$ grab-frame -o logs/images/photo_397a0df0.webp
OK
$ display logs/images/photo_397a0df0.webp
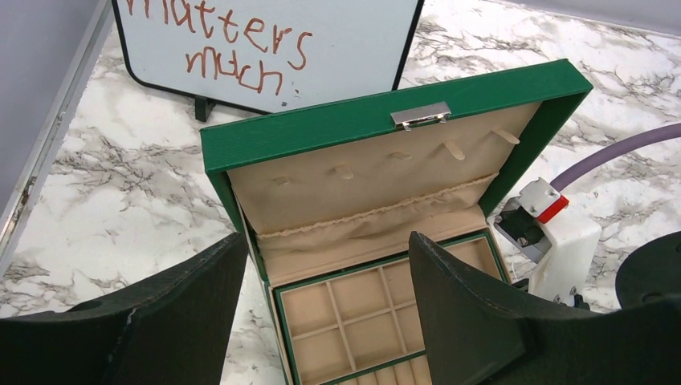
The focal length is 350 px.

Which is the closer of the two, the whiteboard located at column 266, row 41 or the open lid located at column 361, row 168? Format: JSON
{"result": "open lid"}

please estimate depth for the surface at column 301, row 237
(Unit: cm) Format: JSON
{"result_cm": 28.8}

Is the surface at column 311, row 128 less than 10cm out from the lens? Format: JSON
{"result": false}

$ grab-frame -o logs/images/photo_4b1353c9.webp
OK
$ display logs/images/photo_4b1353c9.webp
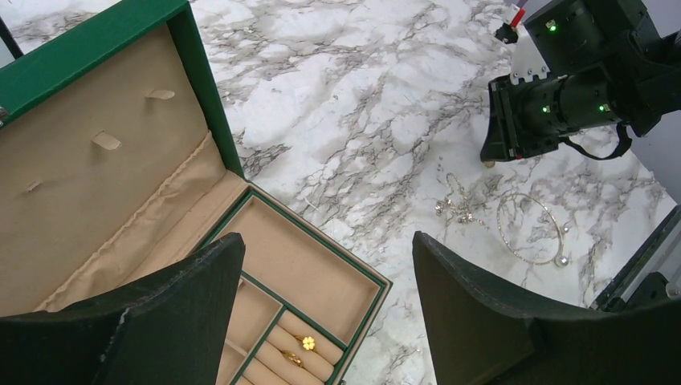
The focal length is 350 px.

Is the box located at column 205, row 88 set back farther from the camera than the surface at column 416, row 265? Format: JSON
{"result": true}

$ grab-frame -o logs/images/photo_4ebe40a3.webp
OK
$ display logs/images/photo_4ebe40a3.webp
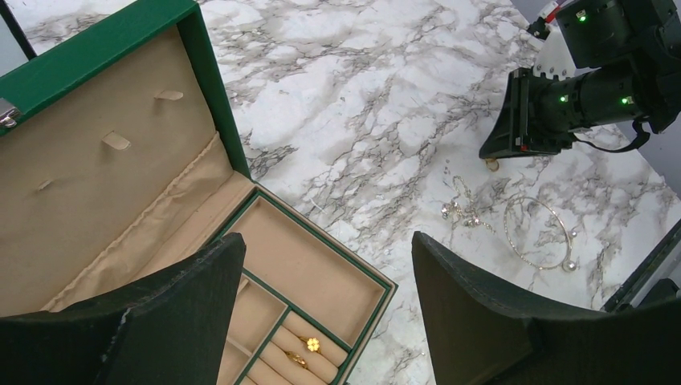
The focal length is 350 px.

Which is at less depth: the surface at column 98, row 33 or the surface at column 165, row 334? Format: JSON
{"result": "surface at column 165, row 334"}

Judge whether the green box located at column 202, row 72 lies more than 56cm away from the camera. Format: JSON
{"result": false}

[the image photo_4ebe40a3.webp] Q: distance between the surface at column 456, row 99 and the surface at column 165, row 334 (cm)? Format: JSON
{"result_cm": 52.8}

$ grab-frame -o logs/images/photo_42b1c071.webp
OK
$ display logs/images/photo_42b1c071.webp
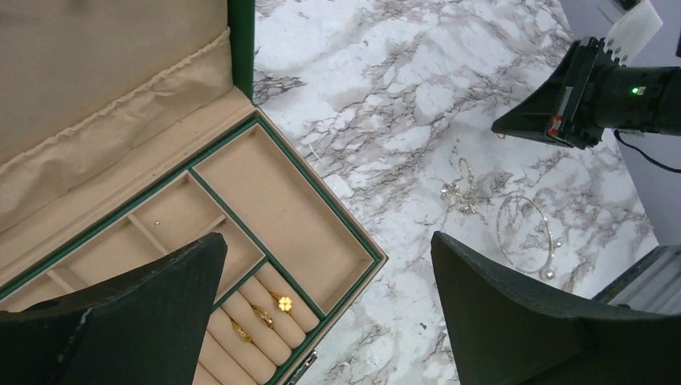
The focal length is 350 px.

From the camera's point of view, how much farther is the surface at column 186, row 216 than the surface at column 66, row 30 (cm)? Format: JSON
{"result_cm": 10.6}

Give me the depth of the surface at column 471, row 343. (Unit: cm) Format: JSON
{"result_cm": 10.4}

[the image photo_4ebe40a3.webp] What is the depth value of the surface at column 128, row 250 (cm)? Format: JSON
{"result_cm": 24.4}

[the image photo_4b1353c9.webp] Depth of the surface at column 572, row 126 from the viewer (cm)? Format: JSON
{"result_cm": 34.3}

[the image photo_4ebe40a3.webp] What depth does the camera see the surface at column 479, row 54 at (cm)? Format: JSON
{"result_cm": 58.6}

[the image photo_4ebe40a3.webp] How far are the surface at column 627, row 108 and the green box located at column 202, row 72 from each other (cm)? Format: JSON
{"result_cm": 36.1}

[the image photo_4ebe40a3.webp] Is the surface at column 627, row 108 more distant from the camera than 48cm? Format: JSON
{"result": false}

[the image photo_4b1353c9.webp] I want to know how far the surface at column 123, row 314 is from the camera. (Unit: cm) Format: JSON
{"result_cm": 6.7}

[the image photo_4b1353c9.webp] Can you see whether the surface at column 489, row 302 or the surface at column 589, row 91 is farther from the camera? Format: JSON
{"result": "surface at column 589, row 91"}

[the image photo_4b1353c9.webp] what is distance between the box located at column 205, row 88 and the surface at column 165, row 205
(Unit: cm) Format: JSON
{"result_cm": 9.4}

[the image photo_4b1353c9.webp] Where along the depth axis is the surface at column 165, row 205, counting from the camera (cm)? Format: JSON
{"result_cm": 26.3}

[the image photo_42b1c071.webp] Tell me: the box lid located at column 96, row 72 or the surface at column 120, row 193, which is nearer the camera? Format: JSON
{"result": "box lid located at column 96, row 72"}

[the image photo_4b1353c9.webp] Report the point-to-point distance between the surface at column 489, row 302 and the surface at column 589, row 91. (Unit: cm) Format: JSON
{"result_cm": 31.9}

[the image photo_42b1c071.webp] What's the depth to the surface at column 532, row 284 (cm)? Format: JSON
{"result_cm": 8.9}

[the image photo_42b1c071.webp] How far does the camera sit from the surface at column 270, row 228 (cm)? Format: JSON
{"result_cm": 27.9}

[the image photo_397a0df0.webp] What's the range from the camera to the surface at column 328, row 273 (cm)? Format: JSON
{"result_cm": 31.9}

